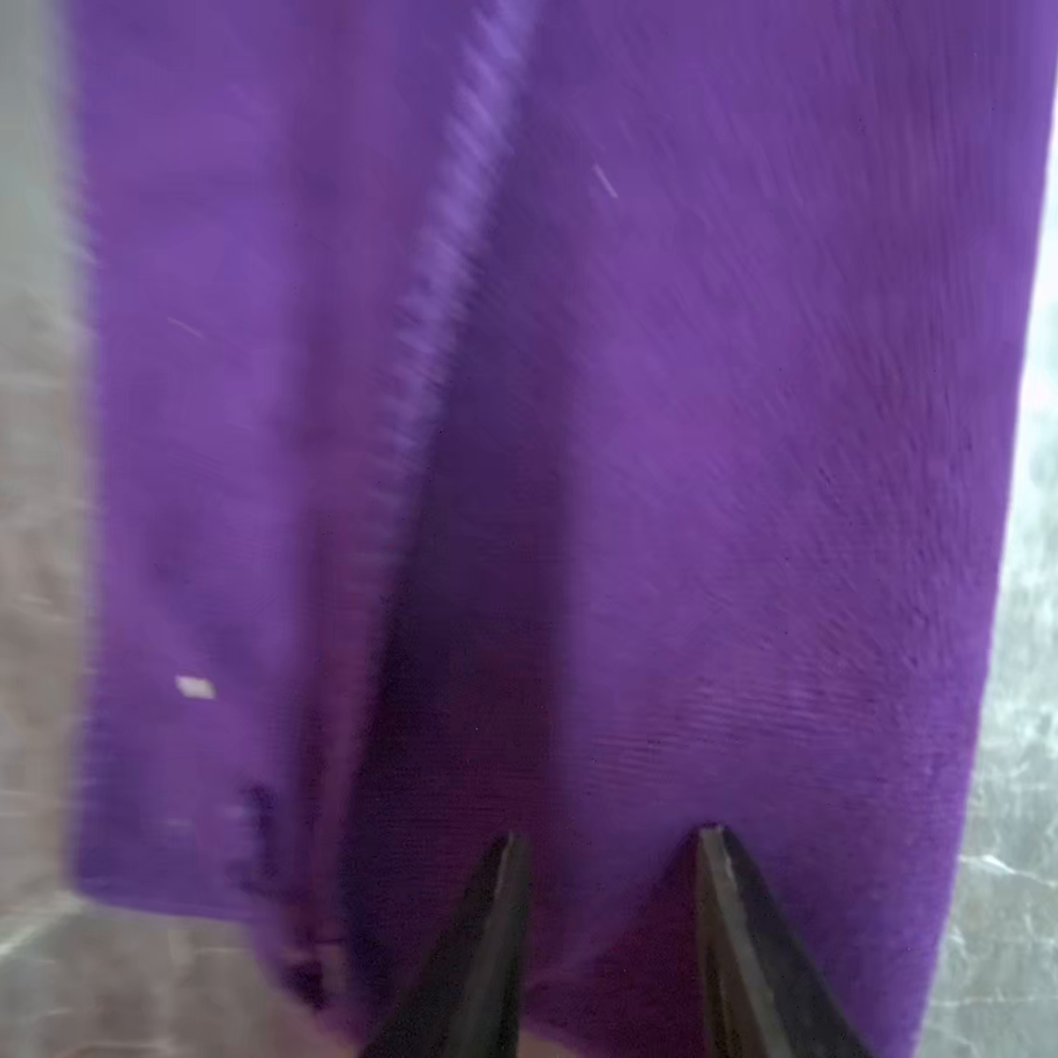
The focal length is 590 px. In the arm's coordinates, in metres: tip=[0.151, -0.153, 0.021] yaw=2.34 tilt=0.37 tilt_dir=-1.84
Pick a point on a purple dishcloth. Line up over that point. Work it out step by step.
Purple dishcloth: pixel (562, 292)
Spot straight below the gripper: (623, 825)
Offset right in the image: about -0.009 m
Offset up in the image: about 0.084 m
Image right, in the arm's axes = (cos(yaw), sin(yaw)) = (cos(2.34), sin(2.34)) = (-0.696, 0.718)
Image up, in the arm's axes = (-sin(yaw), cos(yaw)) = (-0.718, -0.696)
Move = offset right * image right + offset up * image up = -0.009 * (-0.696, 0.718) + 0.084 * (-0.718, -0.696) = (-0.054, -0.065) m
New position = tip + move = (0.151, -0.153) + (-0.054, -0.065) = (0.097, -0.218) m
Distance to move = sqrt((-0.054)^2 + (-0.065)^2) = 0.085 m
Lined up before moving (within 0.02 m)? 0.085 >= 0.02, so no
